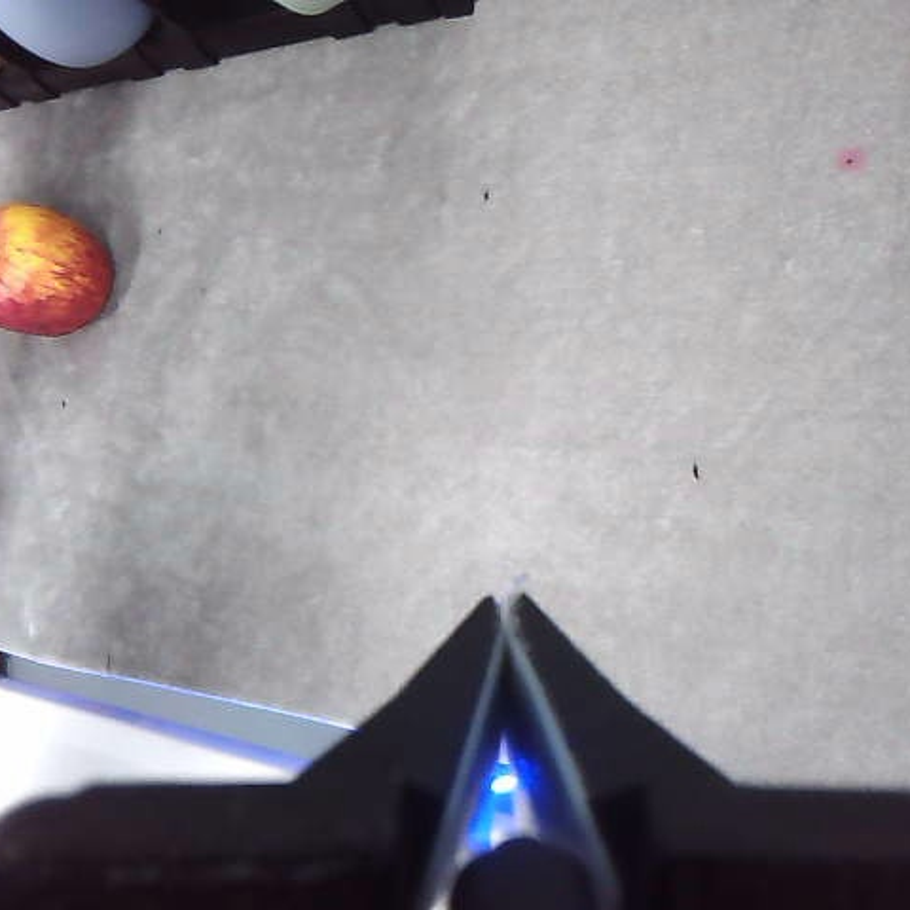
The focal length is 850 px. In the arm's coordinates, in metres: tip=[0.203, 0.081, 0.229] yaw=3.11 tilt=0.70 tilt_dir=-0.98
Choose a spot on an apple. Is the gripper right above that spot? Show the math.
Apple: pixel (35, 268)
Going straight down, the gripper lands at: (757, 617)
Gap right in the picture ≈ -0.363 m
Gap up in the picture ≈ 0.179 m
Picture right, in the arm's axes = (cos(yaw), sin(yaw)) = (cos(3.11), sin(3.11)) = (-1.000, 0.032)
Picture up, in the arm's axes = (-sin(yaw), cos(yaw)) = (-0.032, -1.000)
Move = gap right · picture right + gap up · picture up = -0.363 · (-1.000, 0.032) + 0.179 · (-0.032, -1.000) = (0.357, -0.191) m
Target = tip + move = (0.203, 0.081) + (0.357, -0.191) = (0.560, -0.110) m
Distance to move = √(0.357² + (-0.191)²) = 0.405 m
Lined up (within 0.02 m)? 0.405 ≥ 0.02, so no
